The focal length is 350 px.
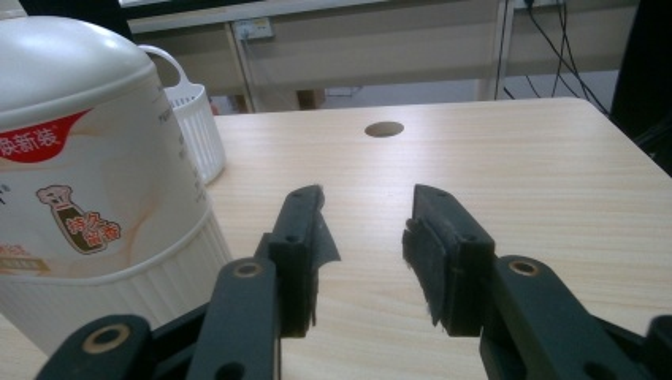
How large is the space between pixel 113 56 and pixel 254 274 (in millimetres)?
77

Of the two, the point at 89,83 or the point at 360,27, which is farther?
the point at 360,27

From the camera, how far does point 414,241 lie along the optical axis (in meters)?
0.10

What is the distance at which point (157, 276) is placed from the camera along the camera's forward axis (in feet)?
0.38

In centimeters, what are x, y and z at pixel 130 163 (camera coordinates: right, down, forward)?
(-5.9, -0.8, 9.9)

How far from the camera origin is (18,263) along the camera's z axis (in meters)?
0.10

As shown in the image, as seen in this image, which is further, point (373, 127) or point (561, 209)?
point (373, 127)

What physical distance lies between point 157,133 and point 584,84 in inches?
71.69

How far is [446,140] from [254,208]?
235 millimetres

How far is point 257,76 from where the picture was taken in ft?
5.79

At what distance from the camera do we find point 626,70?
1090 millimetres

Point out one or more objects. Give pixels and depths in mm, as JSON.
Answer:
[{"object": "basket", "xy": [190, 119], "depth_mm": 349}, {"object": "bottle", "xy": [86, 181], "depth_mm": 93}]

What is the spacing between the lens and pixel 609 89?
1.46 metres

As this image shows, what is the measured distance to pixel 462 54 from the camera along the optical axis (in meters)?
1.52

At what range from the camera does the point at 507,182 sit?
320 mm

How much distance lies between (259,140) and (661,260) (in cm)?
42.3

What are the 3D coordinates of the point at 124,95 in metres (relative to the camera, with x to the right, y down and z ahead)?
(-0.059, -0.026, 0.095)
